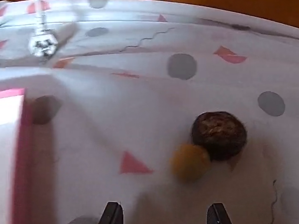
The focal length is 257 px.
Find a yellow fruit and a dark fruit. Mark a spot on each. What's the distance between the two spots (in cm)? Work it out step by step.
Yellow fruit: at (189, 160), depth: about 16.7 cm
Dark fruit: at (219, 134), depth: about 18.5 cm
Gap across the image: about 2.9 cm
Depth gap = 18.5 - 16.7 = 1.8 cm
Distance = sqrt(gap across the image^2 + depth gap^2) = sqrt(2.9^2 + 1.8^2) = 3.4 cm
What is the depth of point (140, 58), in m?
0.246
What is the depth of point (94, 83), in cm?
21.5
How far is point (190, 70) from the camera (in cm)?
24.8
